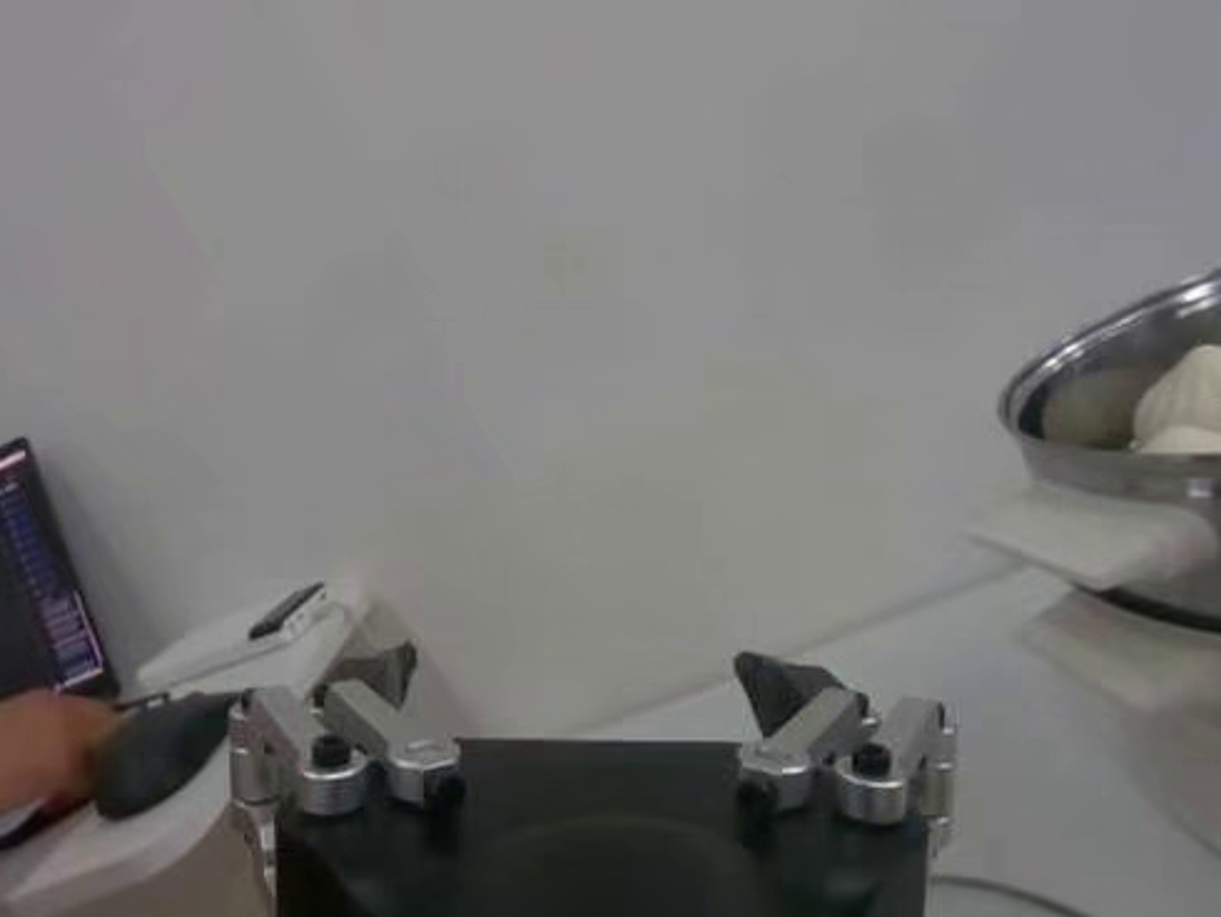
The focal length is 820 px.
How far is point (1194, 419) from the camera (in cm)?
40.4
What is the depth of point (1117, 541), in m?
0.307
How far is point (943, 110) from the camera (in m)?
0.618
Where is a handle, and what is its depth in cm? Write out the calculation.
Pixel: (1110, 541)
Endpoints: (980, 521), (1206, 560)
Size in the image = √((1206 − 980)² + (560 − 521)²) = 229 px
Physical size ≈ 8.8 cm
Distance from the camera = focal length × physical size ÷ size in the image = 820 × 8.8 ÷ 229 = 31.5 cm
